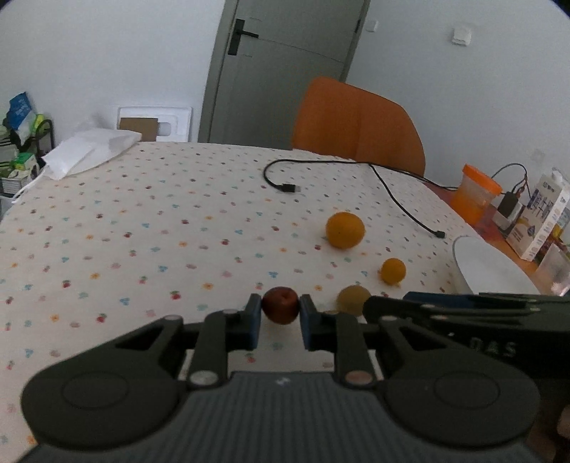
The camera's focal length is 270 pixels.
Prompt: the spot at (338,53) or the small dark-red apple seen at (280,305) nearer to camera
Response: The small dark-red apple seen at (280,305).

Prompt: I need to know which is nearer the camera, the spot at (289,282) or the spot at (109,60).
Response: The spot at (289,282).

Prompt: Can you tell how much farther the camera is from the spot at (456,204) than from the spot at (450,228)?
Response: 7.5 cm.

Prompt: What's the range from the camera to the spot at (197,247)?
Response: 21.7 cm.

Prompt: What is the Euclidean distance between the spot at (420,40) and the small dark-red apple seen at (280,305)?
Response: 146.7 cm.

